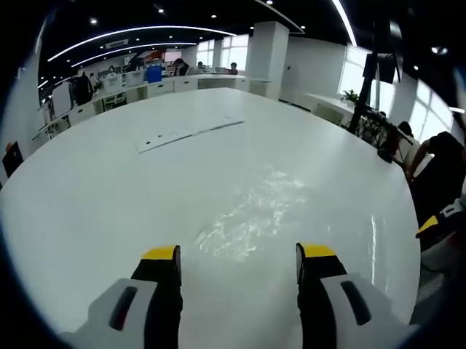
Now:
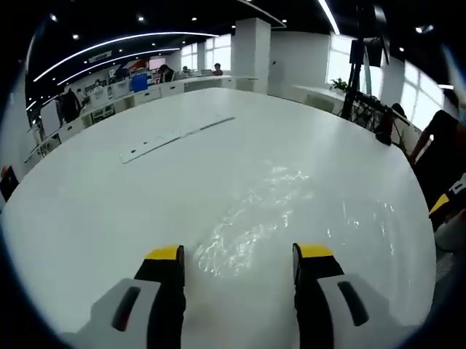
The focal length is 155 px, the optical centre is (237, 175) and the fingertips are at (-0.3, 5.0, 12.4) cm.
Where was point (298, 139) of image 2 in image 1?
[302, 148]
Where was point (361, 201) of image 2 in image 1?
[355, 213]
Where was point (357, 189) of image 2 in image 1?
[352, 201]
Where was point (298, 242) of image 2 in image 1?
[301, 242]
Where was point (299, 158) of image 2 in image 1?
[301, 165]
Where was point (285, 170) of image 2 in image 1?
[286, 176]
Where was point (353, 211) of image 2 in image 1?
[346, 222]
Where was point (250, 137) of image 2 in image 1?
[257, 142]
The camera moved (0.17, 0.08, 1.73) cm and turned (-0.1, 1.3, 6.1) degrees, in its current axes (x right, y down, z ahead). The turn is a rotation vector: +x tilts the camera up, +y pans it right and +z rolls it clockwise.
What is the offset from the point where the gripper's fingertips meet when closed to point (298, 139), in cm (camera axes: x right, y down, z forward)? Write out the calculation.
In image 1: (302, 148)
Lens distortion: small
Without the rotation = (302, 148) rotated by (0.1, -1.3, -6.1) degrees = (295, 141)
Parallax in x = 295 - 298 = -3 px, too small to triangulate
Depth by eye ≈ 31.6 cm
Right of the camera ≈ 13.4 cm
Down from the camera ≈ -8.1 cm
Offset = (right, down, depth) - fingertips = (13.4, -8.1, 31.6) - (-0.3, 5.0, 12.4) = (13.7, -13.1, 19.2) cm
Is that point where the fingertips would close? no
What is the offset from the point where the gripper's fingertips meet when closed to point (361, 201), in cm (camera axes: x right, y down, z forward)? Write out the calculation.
In image 1: (355, 213)
Lens distortion: too large to triangulate
Depth by eye ≈ 17.2 cm
Right of the camera ≈ 18.4 cm
Down from the camera ≈ 3.7 cm
Offset = (right, down, depth) - fingertips = (18.4, 3.7, 17.2) - (-0.3, 5.0, 12.4) = (18.7, -1.3, 4.8) cm
Is that point where the fingertips would close? no
